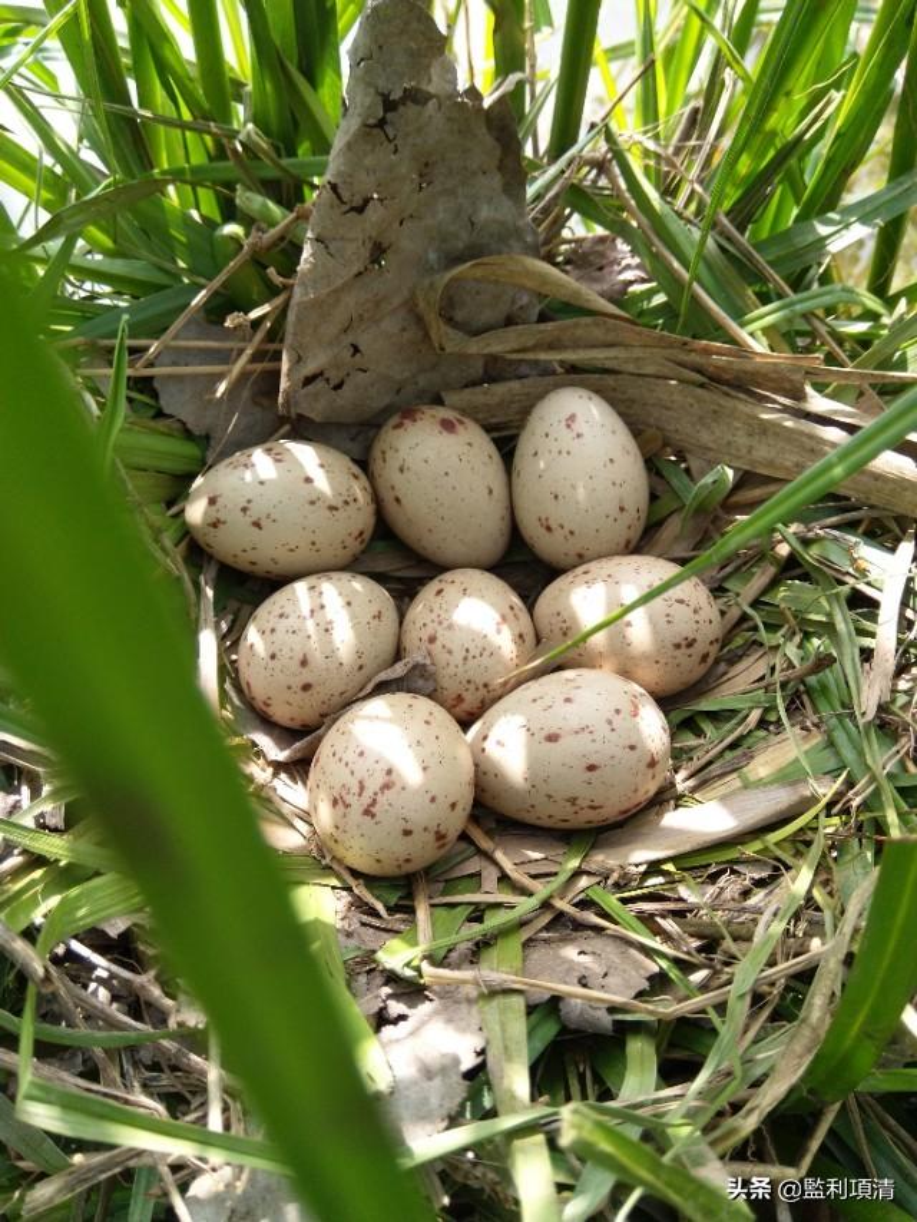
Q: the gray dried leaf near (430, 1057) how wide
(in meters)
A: About 0.018 m.
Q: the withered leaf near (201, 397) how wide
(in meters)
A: About 0.035 m.
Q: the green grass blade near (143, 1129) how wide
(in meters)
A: About 0.007 m.
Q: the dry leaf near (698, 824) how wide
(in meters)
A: About 0.009 m.
